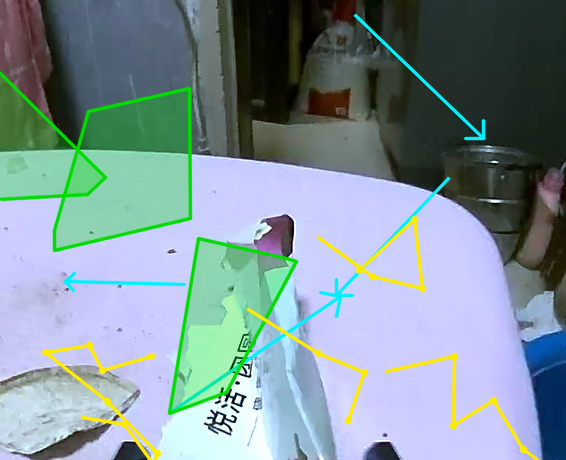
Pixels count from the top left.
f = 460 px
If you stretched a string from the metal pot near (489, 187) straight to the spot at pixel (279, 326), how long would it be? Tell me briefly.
Approximately 86.4 cm.
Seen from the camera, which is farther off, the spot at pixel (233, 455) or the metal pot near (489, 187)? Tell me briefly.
the metal pot near (489, 187)
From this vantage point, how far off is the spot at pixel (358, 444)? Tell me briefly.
Its depth is about 12.1 cm.
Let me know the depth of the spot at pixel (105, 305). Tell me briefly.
Approximately 16.8 cm.
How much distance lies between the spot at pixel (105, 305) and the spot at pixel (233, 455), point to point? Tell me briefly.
The distance is about 8.6 cm.
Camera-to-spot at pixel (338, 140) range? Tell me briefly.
The spot at pixel (338, 140) sits about 143.9 cm away.
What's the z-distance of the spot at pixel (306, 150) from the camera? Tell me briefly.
That's 138.3 cm.
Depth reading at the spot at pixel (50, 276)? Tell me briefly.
Depth: 18.4 cm.
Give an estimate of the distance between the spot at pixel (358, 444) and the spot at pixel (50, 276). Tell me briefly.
About 14.7 cm apart.
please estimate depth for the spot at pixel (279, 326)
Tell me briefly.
Somewhere near 11.8 cm.
